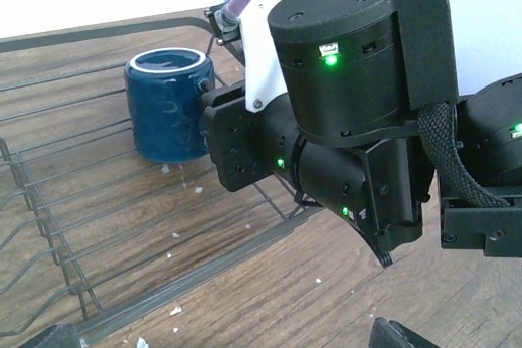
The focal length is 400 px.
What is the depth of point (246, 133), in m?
0.271
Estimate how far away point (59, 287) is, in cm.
32.6
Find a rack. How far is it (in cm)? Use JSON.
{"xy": [38, 223], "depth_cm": 35.4}
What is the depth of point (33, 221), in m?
0.358
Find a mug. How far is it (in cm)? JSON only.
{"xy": [165, 78], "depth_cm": 32.6}
